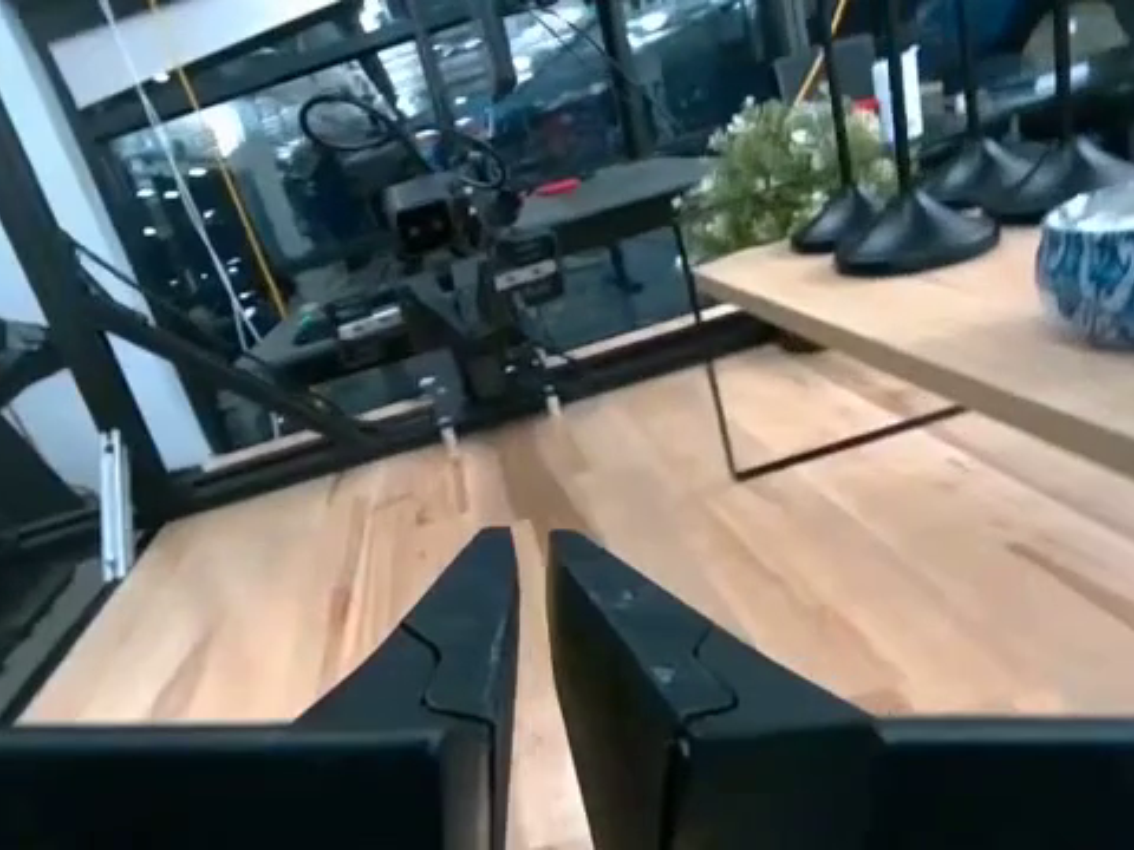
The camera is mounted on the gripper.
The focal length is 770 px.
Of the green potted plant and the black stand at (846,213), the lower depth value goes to the black stand.
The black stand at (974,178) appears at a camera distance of 16 inches.
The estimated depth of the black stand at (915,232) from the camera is 13 inches.
